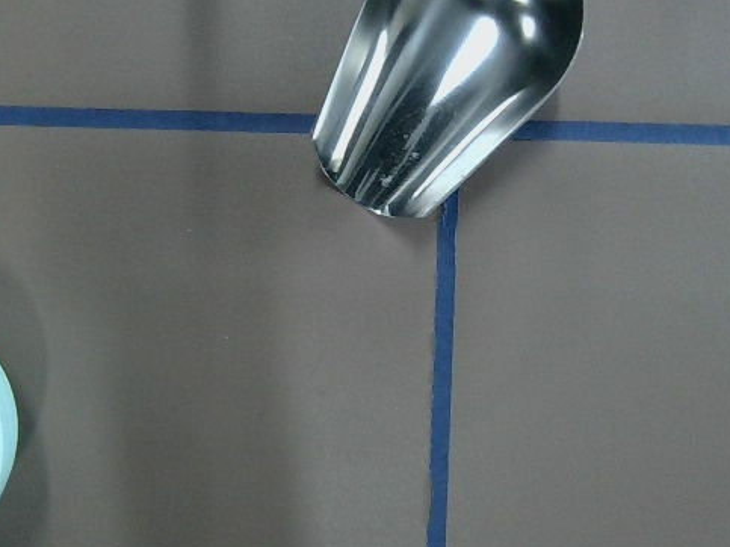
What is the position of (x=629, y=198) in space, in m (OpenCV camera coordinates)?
(0.133, -0.038, 0.355)

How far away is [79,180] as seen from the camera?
0.357 metres

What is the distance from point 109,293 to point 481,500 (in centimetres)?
22.0

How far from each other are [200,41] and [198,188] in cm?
7.4

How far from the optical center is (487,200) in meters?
0.356

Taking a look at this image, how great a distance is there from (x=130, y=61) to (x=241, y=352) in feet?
0.525

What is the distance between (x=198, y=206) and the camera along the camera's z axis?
35.7 cm

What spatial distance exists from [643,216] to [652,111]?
0.174ft

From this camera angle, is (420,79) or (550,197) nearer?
(420,79)

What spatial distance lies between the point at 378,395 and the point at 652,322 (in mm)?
144

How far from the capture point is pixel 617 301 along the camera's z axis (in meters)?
0.358

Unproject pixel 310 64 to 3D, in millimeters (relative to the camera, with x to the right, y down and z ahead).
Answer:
(-28, -106, 353)

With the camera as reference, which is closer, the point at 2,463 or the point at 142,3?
the point at 2,463

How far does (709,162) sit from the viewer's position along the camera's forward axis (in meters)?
0.354

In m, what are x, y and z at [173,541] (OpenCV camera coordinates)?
(-0.101, 0.141, 0.367)

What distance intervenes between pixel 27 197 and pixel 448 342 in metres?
0.229

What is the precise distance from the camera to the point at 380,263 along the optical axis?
35.8 cm

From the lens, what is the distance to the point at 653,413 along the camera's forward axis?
1.185 ft

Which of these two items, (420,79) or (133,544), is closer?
(420,79)

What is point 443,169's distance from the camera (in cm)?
33.6

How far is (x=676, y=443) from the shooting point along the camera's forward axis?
36.2cm
